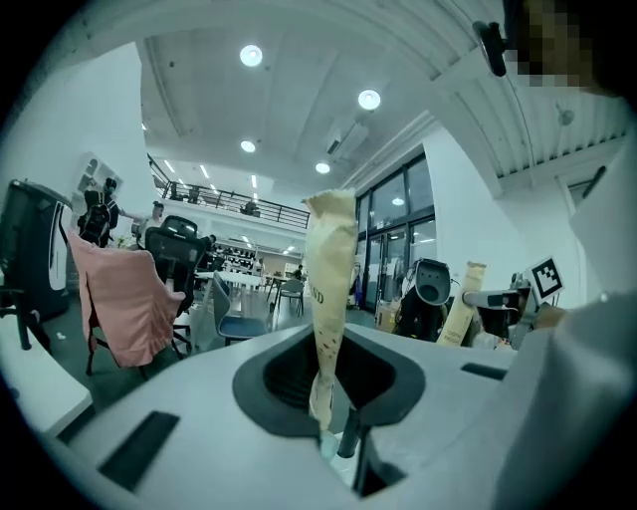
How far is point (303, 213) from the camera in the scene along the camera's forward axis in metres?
6.420

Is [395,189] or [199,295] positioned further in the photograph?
[395,189]

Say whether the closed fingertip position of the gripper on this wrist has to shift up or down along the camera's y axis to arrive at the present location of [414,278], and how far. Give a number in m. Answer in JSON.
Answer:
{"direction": "down", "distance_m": 0.189}

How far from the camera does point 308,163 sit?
588.6 centimetres

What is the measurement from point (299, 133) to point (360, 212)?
12.573ft

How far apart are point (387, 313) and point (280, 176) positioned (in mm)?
6574

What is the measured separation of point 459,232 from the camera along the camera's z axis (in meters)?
2.086

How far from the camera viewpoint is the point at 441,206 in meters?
2.466

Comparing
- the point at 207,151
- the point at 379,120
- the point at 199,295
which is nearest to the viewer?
the point at 199,295

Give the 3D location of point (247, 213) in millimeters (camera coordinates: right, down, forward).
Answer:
(-2984, -1556, 5676)

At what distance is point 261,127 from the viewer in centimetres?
427.9

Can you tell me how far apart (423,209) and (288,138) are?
519.0 centimetres

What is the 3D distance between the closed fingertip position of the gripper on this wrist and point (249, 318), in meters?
1.400

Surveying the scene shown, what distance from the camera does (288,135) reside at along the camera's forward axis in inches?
184.30

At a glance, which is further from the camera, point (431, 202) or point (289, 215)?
point (289, 215)

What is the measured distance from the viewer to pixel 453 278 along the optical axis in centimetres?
206.7

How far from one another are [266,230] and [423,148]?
19.236 feet

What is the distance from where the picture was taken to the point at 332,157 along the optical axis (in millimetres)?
5092

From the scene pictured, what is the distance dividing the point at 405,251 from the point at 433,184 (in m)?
1.701

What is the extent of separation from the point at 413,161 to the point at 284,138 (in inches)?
179.51

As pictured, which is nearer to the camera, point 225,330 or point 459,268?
point 225,330

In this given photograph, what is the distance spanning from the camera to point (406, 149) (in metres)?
3.368

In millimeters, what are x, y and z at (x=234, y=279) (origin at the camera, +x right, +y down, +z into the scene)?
(-869, 280, 1382)

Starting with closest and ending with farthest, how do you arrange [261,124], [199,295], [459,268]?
[459,268] < [199,295] < [261,124]

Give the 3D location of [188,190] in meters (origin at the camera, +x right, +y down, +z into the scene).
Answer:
(-5.483, -2.540, 4.798)

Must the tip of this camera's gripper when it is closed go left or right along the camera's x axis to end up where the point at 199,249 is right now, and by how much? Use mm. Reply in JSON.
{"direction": "left", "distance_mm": 1059}

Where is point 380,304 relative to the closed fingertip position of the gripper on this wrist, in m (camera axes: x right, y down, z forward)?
(1.273, 1.068, 2.866)
